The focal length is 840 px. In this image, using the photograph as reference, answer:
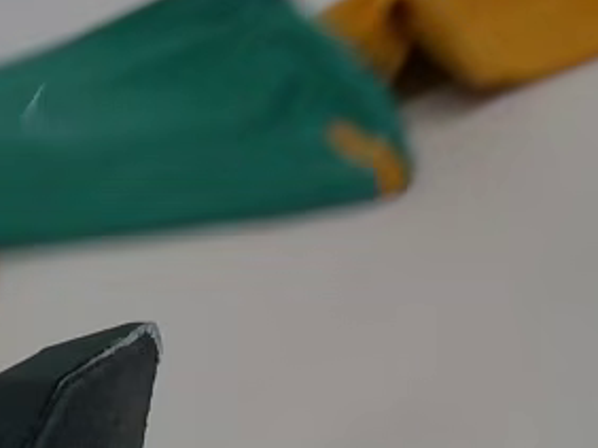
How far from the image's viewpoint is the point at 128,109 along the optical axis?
0.742 ft

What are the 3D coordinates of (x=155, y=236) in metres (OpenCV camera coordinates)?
(-0.034, 0.003, 0.207)

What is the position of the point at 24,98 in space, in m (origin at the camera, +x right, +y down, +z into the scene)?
(-0.072, -0.033, 0.232)

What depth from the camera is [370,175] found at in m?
0.21

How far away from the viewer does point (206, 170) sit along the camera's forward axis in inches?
8.38

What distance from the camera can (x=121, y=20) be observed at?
0.27 meters

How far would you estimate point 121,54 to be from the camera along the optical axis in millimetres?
252

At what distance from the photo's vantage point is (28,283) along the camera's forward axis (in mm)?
196

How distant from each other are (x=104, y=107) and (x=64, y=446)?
0.544 feet

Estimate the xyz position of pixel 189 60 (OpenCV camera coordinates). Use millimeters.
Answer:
(-30, -46, 245)

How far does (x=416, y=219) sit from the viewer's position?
20.5cm

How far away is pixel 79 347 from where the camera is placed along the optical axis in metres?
0.09

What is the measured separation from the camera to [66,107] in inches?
8.93
